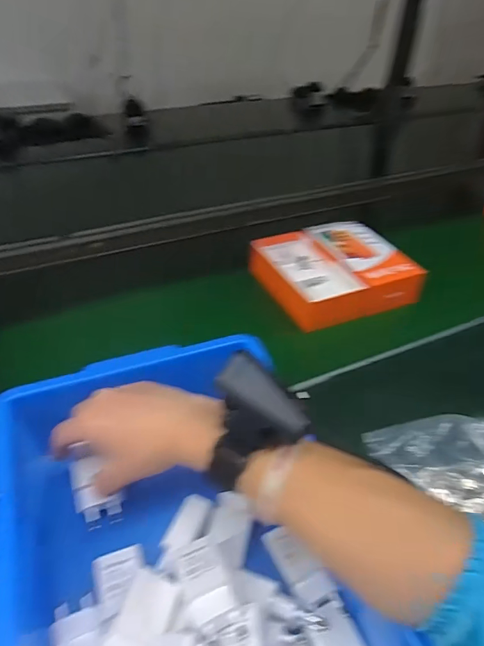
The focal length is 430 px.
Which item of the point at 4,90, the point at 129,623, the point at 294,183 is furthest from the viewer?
the point at 294,183

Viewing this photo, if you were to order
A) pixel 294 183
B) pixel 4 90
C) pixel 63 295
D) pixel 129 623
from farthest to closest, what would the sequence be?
pixel 294 183 → pixel 4 90 → pixel 63 295 → pixel 129 623

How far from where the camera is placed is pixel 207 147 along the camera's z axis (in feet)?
3.819

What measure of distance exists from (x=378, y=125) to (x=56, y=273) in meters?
1.150

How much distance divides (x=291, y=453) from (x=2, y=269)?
0.666 m

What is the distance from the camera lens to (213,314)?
1.988 ft

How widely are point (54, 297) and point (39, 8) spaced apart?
63.0 cm

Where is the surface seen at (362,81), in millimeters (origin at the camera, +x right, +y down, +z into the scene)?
(409, -820, 1509)

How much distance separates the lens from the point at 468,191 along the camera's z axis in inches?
50.74

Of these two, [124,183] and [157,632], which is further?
[124,183]

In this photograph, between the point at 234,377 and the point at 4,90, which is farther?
the point at 4,90

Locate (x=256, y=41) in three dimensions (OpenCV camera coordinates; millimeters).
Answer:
(40, -768, 1228)

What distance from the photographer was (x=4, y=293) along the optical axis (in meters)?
0.971

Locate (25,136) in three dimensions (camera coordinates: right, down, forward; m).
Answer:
(-0.568, -0.488, 1.182)

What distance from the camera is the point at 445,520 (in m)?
0.254

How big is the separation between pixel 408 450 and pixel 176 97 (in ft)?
3.740

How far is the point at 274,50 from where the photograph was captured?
4.232 ft

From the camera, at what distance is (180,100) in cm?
123.6

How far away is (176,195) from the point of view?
1187 mm

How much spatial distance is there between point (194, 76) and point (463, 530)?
1.262m

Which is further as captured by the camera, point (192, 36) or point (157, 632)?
point (192, 36)

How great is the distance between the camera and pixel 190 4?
106.7 cm

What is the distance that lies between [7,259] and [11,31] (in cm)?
64.9
